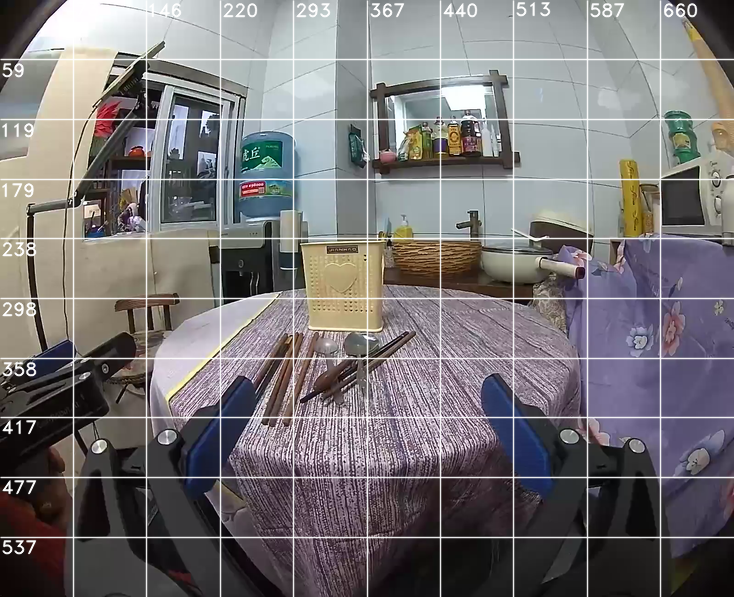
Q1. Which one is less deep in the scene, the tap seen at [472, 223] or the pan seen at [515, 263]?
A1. Going with the pan.

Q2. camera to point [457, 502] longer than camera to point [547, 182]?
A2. no

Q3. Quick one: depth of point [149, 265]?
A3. Estimated at 87 cm.

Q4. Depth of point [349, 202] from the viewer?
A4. Estimated at 128 cm.

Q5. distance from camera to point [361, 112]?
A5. It's 129 cm away.

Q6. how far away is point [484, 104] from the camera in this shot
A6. The depth is 114 cm.

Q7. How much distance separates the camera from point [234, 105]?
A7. That's 112 cm.

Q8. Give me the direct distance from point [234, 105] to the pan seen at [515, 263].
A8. It's about 152 cm.

